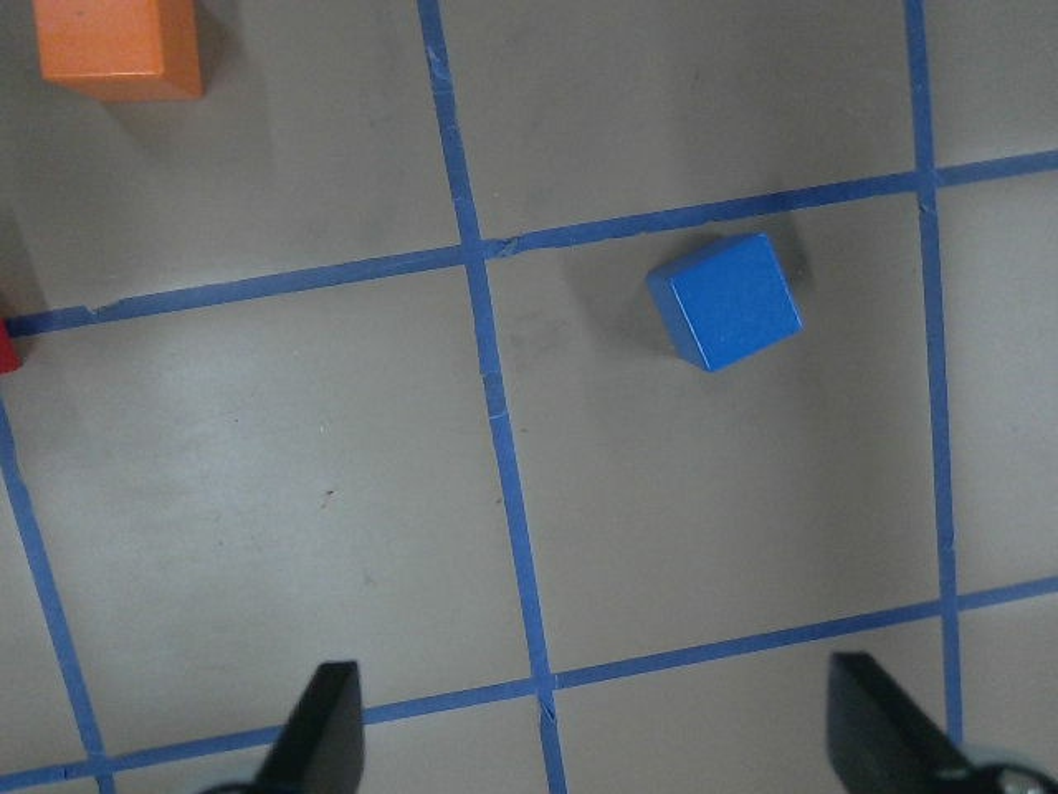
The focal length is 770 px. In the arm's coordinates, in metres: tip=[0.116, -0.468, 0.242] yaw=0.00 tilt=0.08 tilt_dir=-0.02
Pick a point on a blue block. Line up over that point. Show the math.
Blue block: pixel (724, 305)
Going straight down, the gripper lands at: (521, 454)
Offset right in the image ≈ 0.090 m
Offset up in the image ≈ 0.076 m
Image right, in the arm's axes = (cos(yaw), sin(yaw)) = (cos(0.00), sin(0.00)) = (1.000, 0.000)
Image up, in the arm's axes = (-sin(yaw), cos(yaw)) = (0.000, 1.000)
Move = offset right · image right + offset up · image up = 0.090 · (1.000, 0.000) + 0.076 · (0.000, 1.000) = (0.090, 0.076) m
New position = tip + move = (0.116, -0.468) + (0.090, 0.076) = (0.206, -0.392) m
Distance to move = √(0.090² + 0.076²) = 0.118 m
Lined up already (within 0.02 m)? 0.118 ≥ 0.02, so no
